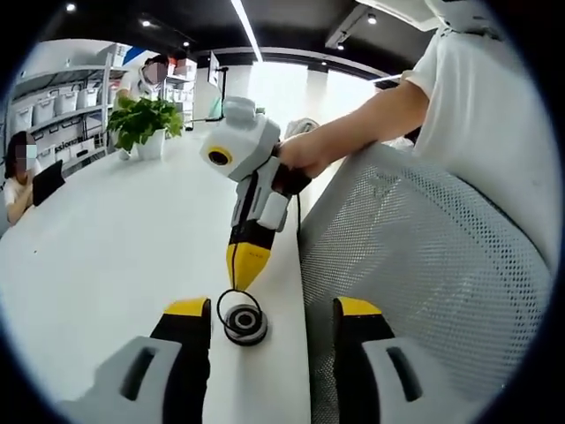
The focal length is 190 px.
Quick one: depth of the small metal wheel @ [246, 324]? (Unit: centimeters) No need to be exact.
15
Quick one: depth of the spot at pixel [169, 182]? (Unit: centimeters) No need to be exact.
46
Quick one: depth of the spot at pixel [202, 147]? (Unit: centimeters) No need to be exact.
18
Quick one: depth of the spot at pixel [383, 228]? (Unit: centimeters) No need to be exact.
18
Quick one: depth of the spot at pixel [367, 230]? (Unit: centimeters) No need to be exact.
20
